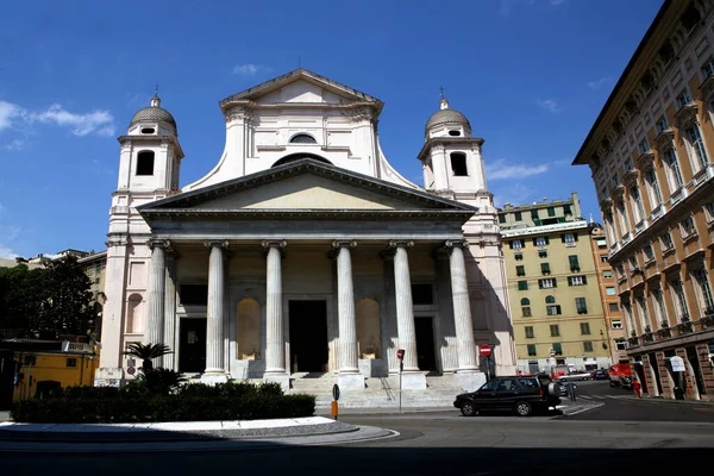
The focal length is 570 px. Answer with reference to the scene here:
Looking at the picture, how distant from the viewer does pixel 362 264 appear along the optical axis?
116 feet

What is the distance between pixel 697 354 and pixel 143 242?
31.1m

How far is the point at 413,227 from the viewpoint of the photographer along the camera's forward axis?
32.3m

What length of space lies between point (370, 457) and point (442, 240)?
75.6ft

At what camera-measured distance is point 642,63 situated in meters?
29.3

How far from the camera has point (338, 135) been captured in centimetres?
3978

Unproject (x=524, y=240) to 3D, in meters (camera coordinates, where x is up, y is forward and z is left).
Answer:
(-0.36, 68.88, -20.19)

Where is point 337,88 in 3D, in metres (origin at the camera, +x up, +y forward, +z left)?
(10.50, 40.09, 1.38)

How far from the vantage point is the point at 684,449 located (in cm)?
1013

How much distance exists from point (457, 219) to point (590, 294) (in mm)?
38990

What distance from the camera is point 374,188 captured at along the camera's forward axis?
32.4 m

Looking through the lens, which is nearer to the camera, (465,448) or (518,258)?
(465,448)

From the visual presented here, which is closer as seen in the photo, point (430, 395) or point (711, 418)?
point (711, 418)

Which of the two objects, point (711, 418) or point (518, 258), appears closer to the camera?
point (711, 418)

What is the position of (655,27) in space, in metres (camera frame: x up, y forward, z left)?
(9.92, 26.94, -14.08)

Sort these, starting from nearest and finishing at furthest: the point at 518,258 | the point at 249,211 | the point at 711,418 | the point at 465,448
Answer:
the point at 465,448 < the point at 711,418 < the point at 249,211 < the point at 518,258

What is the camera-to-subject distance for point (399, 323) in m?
30.7

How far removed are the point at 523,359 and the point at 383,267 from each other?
121 ft

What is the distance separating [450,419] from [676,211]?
16.3m

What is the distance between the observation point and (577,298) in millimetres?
65062

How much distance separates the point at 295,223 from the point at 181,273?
7965 mm

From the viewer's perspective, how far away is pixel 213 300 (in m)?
29.7

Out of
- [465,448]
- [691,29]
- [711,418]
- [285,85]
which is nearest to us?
[465,448]
